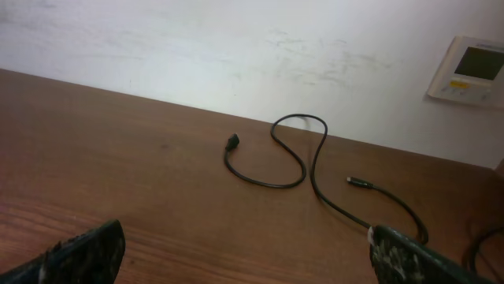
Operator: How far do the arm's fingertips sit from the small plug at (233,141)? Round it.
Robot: 16 in
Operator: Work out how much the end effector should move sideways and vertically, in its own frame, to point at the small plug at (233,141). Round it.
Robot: 1 in left, then 5 in down
